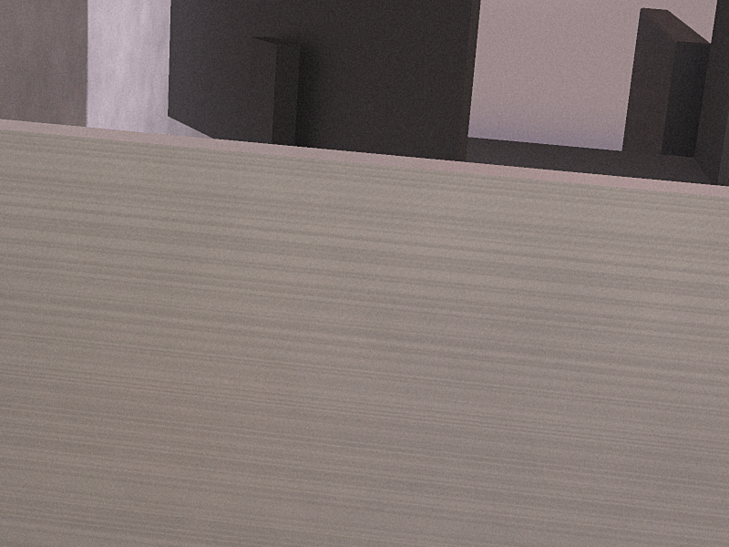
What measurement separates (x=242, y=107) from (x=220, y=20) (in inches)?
4.06

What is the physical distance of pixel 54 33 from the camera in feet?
4.56

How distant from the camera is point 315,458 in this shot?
527 mm

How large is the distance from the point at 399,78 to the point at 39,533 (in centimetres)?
62.0

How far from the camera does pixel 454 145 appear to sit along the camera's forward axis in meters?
1.02

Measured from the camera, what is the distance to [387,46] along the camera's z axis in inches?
43.06

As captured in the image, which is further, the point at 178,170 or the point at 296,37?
the point at 296,37

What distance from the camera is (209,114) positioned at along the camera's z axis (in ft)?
4.68

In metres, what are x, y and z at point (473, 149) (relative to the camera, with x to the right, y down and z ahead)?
(0.190, -0.215, 2.249)

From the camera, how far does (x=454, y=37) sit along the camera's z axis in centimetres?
100.8

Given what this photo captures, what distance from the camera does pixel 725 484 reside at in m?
0.51

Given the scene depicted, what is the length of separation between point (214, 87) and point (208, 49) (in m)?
0.04

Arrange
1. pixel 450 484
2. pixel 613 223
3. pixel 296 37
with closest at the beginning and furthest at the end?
pixel 613 223 < pixel 450 484 < pixel 296 37

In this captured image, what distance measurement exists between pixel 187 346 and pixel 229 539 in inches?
3.39

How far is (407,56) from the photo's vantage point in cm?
106.8

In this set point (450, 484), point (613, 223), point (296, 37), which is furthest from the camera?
point (296, 37)

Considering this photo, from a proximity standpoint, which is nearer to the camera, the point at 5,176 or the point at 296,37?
the point at 5,176

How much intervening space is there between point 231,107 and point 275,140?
151mm

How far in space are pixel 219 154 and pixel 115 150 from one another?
0.134 ft

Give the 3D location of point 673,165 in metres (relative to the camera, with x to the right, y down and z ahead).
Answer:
(0.537, -0.188, 2.243)

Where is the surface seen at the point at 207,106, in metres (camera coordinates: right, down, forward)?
(-0.174, -0.185, 1.428)

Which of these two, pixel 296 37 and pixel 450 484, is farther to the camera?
pixel 296 37

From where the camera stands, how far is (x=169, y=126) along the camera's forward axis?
1.93 meters
